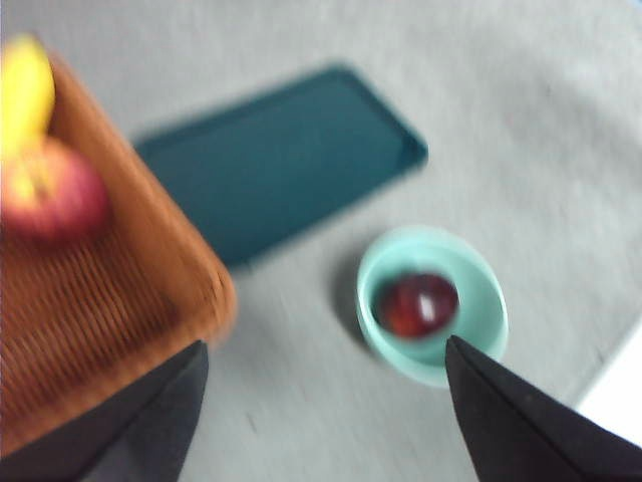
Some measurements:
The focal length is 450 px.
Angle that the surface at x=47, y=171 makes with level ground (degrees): 7
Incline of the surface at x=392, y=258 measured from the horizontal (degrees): 56
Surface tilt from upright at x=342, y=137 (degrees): 90
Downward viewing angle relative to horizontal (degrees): 59
